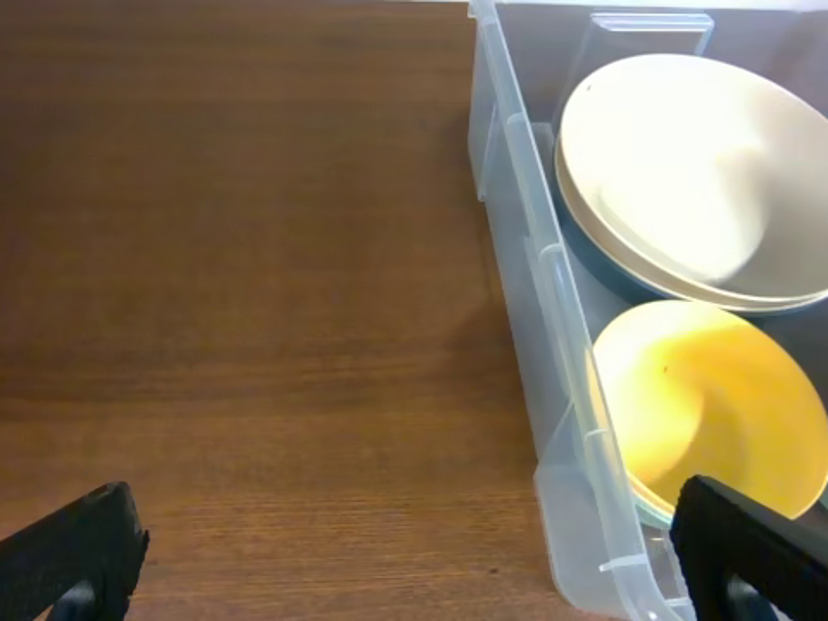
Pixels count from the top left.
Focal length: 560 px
Aligning the TCP with the yellow bowl seen at 716,413 requires a shift to the right.
Centering the tool tip on the large bowl seen at 720,178 calls for a sideways translation of 226 mm to the right.
To be level with the yellow bowl seen at 716,413, the gripper must still advance 196 mm.
